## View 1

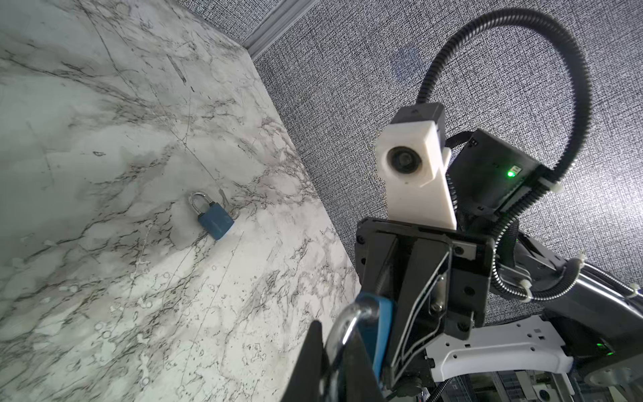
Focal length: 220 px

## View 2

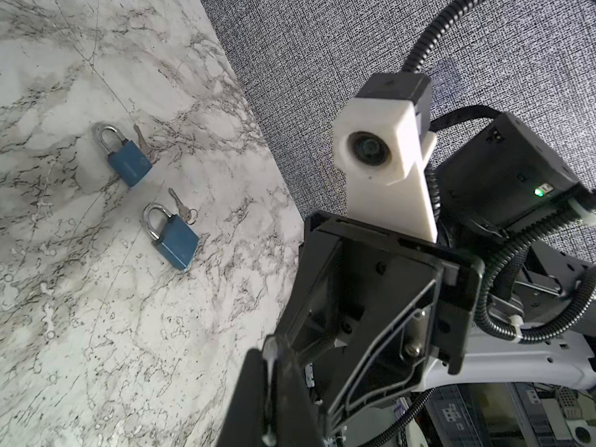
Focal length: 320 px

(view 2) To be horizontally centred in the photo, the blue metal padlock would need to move right.
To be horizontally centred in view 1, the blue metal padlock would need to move right.
